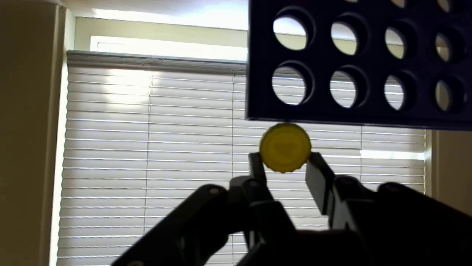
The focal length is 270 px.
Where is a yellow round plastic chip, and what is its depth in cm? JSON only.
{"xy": [285, 144], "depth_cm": 15.9}
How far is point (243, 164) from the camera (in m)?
0.636
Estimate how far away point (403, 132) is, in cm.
68.6
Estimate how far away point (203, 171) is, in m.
0.624
